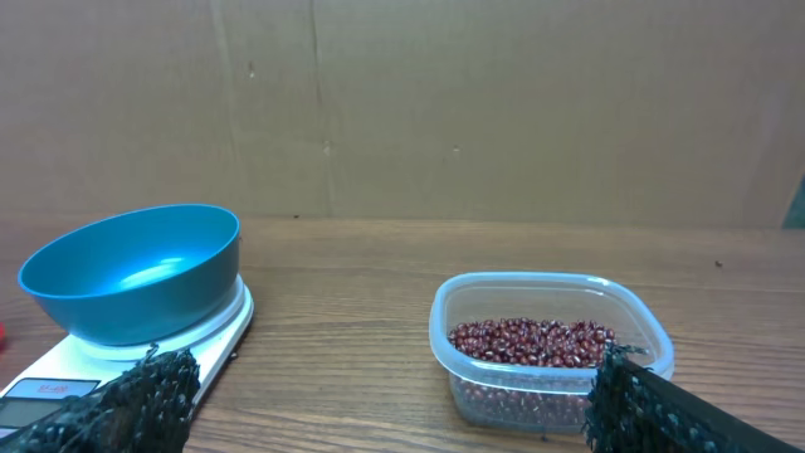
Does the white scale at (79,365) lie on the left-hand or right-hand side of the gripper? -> Left, that's it.
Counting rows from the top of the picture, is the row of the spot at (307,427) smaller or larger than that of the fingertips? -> The row number is larger for the spot at (307,427).
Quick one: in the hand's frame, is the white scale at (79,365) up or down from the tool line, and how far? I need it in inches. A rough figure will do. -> Move 7 in down.
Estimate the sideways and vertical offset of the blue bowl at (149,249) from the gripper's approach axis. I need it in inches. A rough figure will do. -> Shift 10 in left and 5 in down.
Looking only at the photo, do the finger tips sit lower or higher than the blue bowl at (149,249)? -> In the photo, the finger tips appear lower than the blue bowl at (149,249).
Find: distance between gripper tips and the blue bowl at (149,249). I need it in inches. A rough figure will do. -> I estimate 16 in.
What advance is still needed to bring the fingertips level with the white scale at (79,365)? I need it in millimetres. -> Still 181 mm.
